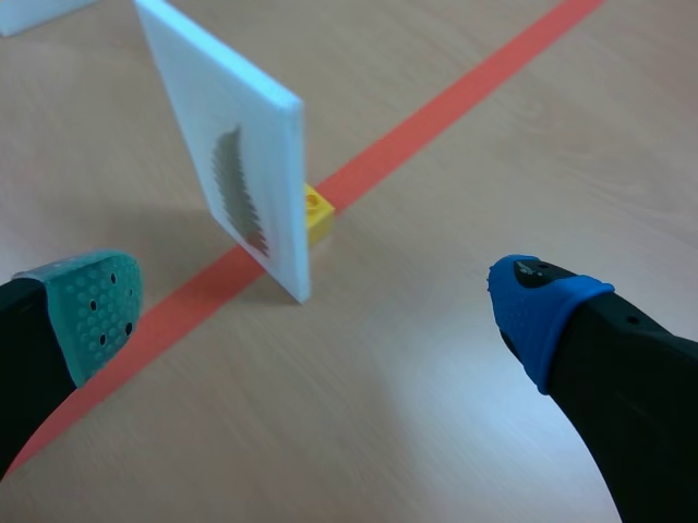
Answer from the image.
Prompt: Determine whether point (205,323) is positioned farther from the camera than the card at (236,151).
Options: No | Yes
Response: Yes

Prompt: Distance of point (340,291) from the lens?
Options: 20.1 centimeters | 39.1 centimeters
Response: 20.1 centimeters

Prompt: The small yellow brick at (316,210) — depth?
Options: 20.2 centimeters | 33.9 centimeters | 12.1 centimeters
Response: 20.2 centimeters

